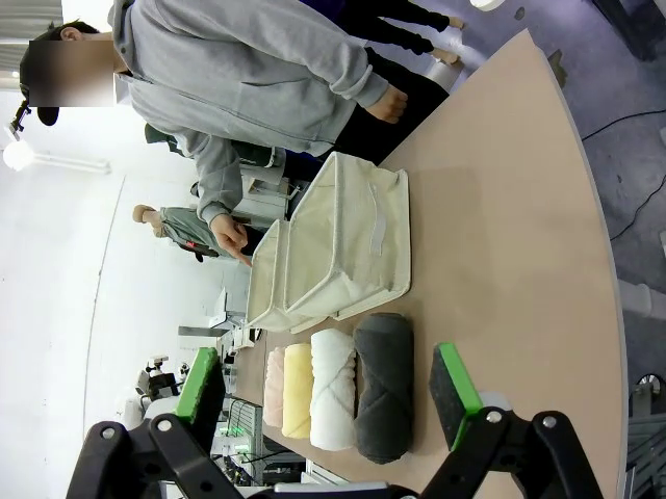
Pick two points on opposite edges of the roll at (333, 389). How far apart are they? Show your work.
Real size ≈ 7.5 cm
Edge pixels: (312, 389), (355, 390)
Apparent size = √((355 - 312)² + (390 - 389)²) = 43 px
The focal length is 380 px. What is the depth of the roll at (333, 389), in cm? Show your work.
Depth = focal length · real size / apparent size = 380 · 7.5 / 43 = 66.3 cm
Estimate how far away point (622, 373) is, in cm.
24.2
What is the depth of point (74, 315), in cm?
437.8
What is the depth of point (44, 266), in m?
4.414
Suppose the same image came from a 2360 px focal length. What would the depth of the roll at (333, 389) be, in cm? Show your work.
Depth = focal length · real size / apparent size = 2360 · 7.5 / 43 = 411.6 cm
